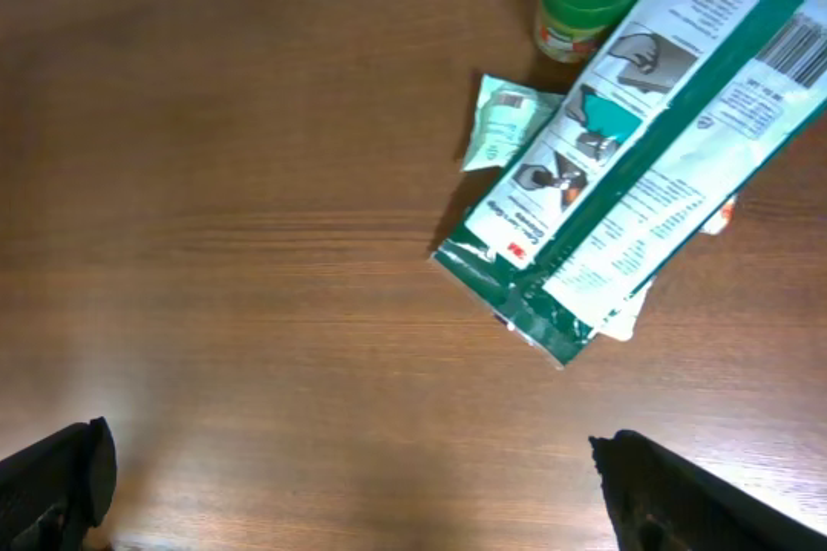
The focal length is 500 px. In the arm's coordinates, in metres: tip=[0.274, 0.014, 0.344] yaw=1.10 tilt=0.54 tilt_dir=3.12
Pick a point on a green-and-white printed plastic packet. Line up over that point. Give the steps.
Green-and-white printed plastic packet: at (628, 170)
Spot straight below the gripper: (451, 333)
Gap right in the image ≈ 0.130 m
Gap up in the image ≈ 0.123 m
Image right, in the arm's axes = (cos(yaw), sin(yaw)) = (cos(1.10), sin(1.10)) = (0.454, 0.891)
Image up, in the arm's axes = (-sin(yaw), cos(yaw)) = (-0.891, 0.454)
Move = gap right × image right + gap up × image up = 0.130 × (0.454, 0.891) + 0.123 × (-0.891, 0.454) = (-0.051, 0.172) m
New position = tip + move = (0.274, 0.014) + (-0.051, 0.172) = (0.223, 0.186) m
Distance to move = √((-0.051)² + 0.172²) = 0.179 m
Lined up to begin with (within 0.02 m)? 0.179 ≥ 0.02, so no
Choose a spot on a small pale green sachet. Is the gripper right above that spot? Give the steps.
Small pale green sachet: at (506, 123)
Spot straight below the gripper: (451, 333)
Gap right in the image ≈ 0.047 m
Gap up in the image ≈ 0.174 m
Image right, in the arm's axes = (cos(yaw), sin(yaw)) = (cos(1.10), sin(1.10)) = (0.454, 0.891)
Image up, in the arm's axes = (-sin(yaw), cos(yaw)) = (-0.891, 0.454)
Move = gap right × image right + gap up × image up = 0.047 × (0.454, 0.891) + 0.174 × (-0.891, 0.454) = (-0.134, 0.121) m
New position = tip + move = (0.274, 0.014) + (-0.134, 0.121) = (0.140, 0.135) m
Distance to move = √((-0.134)² + 0.121²) = 0.181 m
Lined up (within 0.02 m)? 0.181 ≥ 0.02, so no
